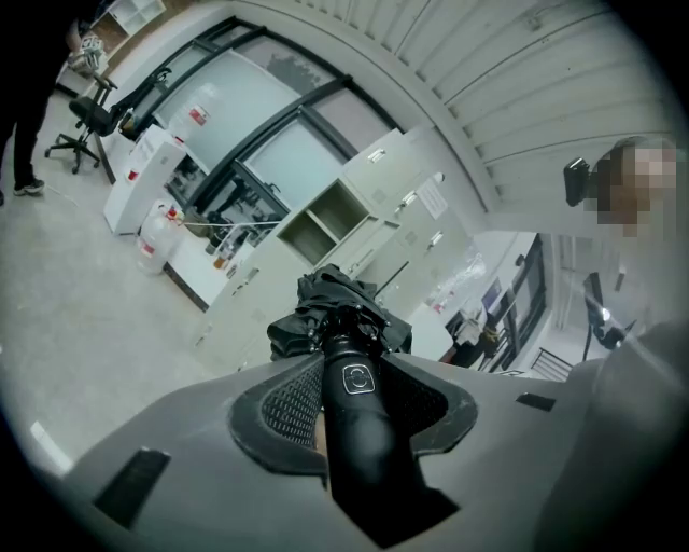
Q: distance between the surface at column 271, row 189 and the surface at column 312, row 222?
That's roughly 0.647 m.
Is the camera closer to the surface at column 312, row 222 than to the surface at column 491, row 220? True or false?
True
the depth at the surface at column 371, row 202?
Roughly 0.798 m from the viewpoint.
Determine the distance from the surface at column 371, row 202 to the surface at column 418, row 261.
0.437 m
Give the depth of the surface at column 418, row 261 relative to the camera.
Maybe 0.920 m.
Let me know the depth of the surface at column 271, row 189.
The surface at column 271, row 189 sits about 1.346 m away.
